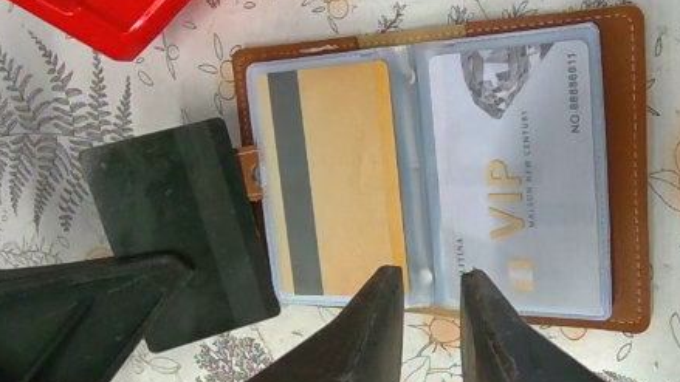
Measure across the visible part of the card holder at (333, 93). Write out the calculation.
Real span: about 14.3 cm
Edge pixels: (254, 183), (644, 168)
Span in pixels = sqrt((644 - 254)^2 + (183 - 168)^2) = 390 px
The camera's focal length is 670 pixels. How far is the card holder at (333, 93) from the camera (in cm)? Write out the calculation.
Distance = focal length * real span / span in pixels = 670 * 14.3 / 390 = 24.6 cm
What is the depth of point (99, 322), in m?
0.25
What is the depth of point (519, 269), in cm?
22.4
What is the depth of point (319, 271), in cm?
25.5
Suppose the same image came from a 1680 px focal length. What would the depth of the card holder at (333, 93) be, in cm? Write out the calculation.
Distance = focal length * real span / span in pixels = 1680 * 14.3 / 390 = 61.6 cm
